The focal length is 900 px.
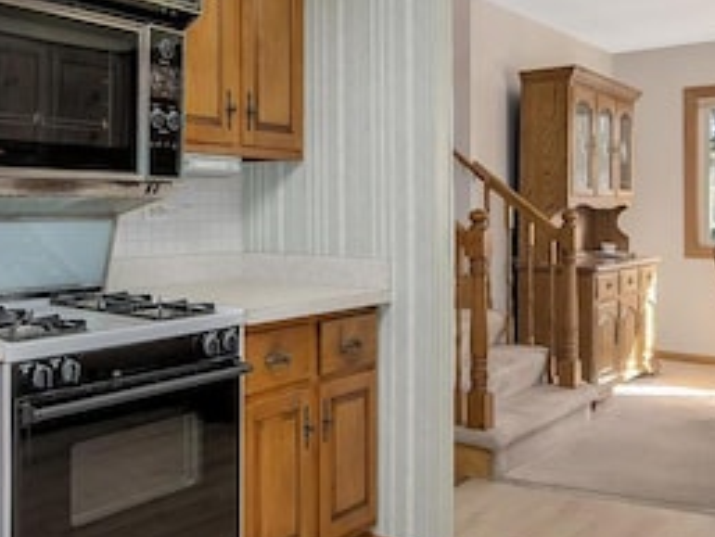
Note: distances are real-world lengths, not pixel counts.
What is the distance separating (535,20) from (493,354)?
256 cm

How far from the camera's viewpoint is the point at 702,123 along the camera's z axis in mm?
7853

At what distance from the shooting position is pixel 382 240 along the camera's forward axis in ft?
10.5

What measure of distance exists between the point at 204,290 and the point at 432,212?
811 mm

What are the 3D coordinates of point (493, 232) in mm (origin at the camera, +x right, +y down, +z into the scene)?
(831, -252, 6133)

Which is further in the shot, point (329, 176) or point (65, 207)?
point (329, 176)

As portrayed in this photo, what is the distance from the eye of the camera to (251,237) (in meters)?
3.49

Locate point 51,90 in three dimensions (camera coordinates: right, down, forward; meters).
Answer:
(-0.77, -0.45, 2.16)

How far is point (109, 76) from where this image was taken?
232 centimetres

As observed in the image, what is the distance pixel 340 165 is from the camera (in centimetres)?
327

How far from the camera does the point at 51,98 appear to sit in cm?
216

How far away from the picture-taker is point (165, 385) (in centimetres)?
219

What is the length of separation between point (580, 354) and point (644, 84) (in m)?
2.99

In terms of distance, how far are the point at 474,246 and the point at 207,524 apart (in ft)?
7.82

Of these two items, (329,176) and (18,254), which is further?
(329,176)

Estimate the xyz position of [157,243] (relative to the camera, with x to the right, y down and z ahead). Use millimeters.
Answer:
(-702, -85, 3093)

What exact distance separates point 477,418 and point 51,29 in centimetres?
291

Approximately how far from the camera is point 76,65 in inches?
87.3

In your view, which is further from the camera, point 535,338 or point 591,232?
point 591,232

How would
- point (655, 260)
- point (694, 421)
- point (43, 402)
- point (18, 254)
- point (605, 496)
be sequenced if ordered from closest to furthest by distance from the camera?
1. point (43, 402)
2. point (18, 254)
3. point (605, 496)
4. point (694, 421)
5. point (655, 260)

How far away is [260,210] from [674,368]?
16.6 feet

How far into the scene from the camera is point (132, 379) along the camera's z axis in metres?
2.10

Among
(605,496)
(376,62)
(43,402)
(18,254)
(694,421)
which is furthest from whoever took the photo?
(694,421)
